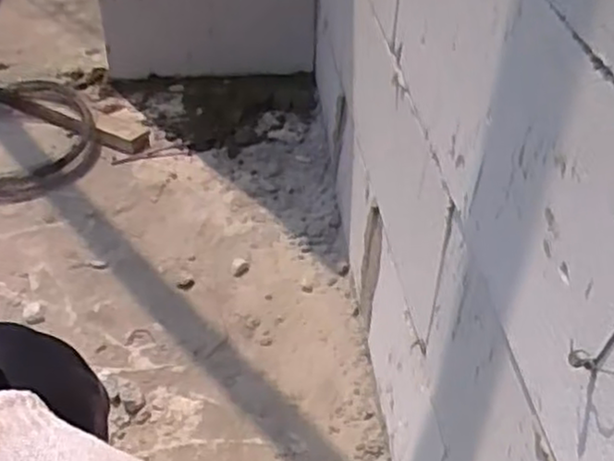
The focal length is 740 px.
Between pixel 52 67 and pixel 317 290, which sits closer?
pixel 317 290

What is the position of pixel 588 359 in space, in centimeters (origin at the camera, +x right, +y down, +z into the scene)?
(13.5, 6.2, 35.4)

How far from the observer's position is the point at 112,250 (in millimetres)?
1133

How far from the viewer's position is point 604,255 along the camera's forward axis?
350mm

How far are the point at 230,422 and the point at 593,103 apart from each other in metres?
0.68

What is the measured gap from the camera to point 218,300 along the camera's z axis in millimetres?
1080

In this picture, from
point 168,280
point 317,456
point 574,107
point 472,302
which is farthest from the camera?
point 168,280

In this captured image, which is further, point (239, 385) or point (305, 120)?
point (305, 120)

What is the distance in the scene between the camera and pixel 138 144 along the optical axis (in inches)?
52.33

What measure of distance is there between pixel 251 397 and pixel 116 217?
1.352 ft

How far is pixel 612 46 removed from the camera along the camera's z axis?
331 millimetres

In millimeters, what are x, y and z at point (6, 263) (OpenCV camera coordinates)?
(-459, 50, 1123)

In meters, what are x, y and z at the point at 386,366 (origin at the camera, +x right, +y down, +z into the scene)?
(0.095, 0.160, 0.871)

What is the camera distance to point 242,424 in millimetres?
917

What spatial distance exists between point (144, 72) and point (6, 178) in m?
0.43

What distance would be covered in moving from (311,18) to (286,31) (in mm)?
58

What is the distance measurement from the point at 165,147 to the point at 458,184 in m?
0.86

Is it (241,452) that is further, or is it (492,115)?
(241,452)

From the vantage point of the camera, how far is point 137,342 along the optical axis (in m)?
1.01

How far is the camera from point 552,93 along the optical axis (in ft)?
1.32

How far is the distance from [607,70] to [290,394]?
697 millimetres

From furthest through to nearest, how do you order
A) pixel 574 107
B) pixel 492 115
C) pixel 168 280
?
pixel 168 280 → pixel 492 115 → pixel 574 107

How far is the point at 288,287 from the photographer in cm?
110.3
